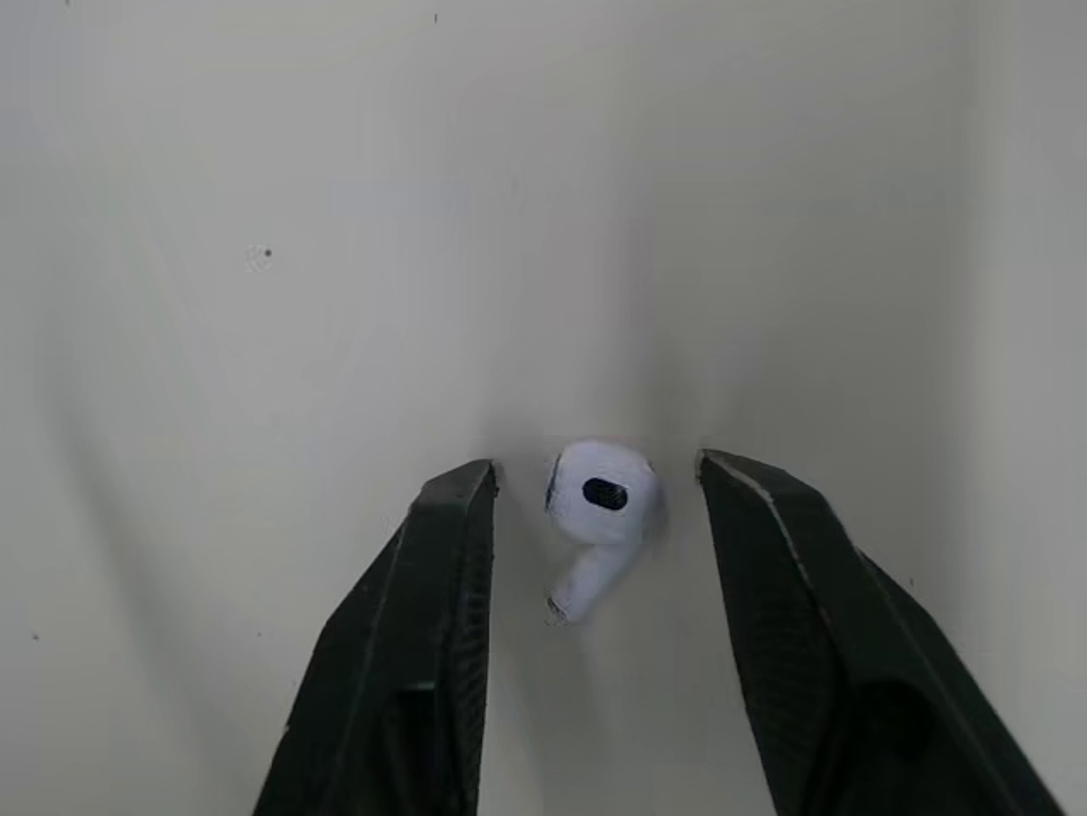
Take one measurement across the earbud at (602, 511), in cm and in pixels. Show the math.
Actual span ≈ 2.4 cm
Endpoints: (602, 442), (602, 595)
Apparent span = 595 - 442 = 153 px
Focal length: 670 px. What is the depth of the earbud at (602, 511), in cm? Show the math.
Distance from the camera = focal length * actual span / apparent span = 670 * 2.4 / 153 = 10.5 cm
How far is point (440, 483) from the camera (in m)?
0.082
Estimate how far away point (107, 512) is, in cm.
10.9
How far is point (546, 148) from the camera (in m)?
0.092
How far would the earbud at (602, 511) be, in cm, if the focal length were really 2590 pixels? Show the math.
Distance from the camera = focal length * actual span / apparent span = 2590 * 2.4 / 153 = 40.6 cm
